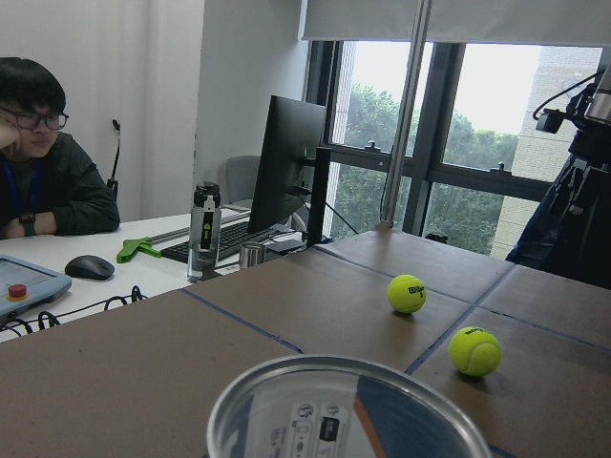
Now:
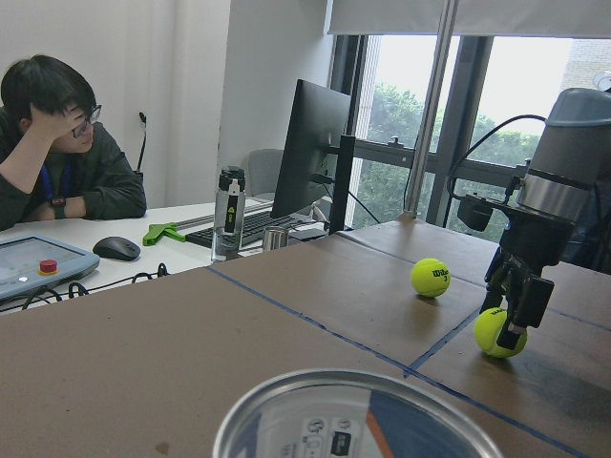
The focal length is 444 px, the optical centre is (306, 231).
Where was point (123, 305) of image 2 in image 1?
[95, 336]
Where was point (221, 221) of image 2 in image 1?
[196, 238]
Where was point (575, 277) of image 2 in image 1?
[546, 285]
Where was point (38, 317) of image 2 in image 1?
[6, 352]
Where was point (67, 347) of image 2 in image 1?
[36, 386]
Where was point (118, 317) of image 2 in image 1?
[90, 349]
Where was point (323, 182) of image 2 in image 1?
[299, 194]
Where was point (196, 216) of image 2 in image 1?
[171, 229]
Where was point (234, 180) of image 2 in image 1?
[209, 197]
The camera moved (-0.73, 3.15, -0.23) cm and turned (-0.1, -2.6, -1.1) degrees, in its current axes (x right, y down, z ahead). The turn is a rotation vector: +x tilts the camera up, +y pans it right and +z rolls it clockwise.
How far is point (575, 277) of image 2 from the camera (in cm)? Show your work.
Same point in image 1: (546, 285)
Lens distortion: small
Corrected for the turn = (546, 285) rotated by (0.1, 2.6, 1.1) degrees = (572, 291)
Disparity in y = 291 - 277 = 14 px
Pixels from centre = 291 - 231 = 60 px
Depth = (focal length · move down - pixels from centre · move ahead) / disparity = (444 · 3.15 - 60 · (-0.23)) / 14 = (1398.6 - (-13.8)) / 14 = 1412.4 / 14 = 100.9 cm
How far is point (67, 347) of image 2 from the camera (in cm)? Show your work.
Same point in image 1: (36, 386)
Lens distortion: small
Corrected for the turn = (36, 386) rotated by (0.1, 2.6, 1.1) degrees = (60, 376)
Disparity in y = 376 - 347 = 29 px
Pixels from centre = 376 - 231 = 145 px
Depth = (focal length · move down - pixels from centre · move ahead) / disparity = (444 · 3.15 - 145 · (-0.23)) / 29 = (1398.6 - (-33.35)) / 29 = 1431.95 / 29 = 49.4 cm
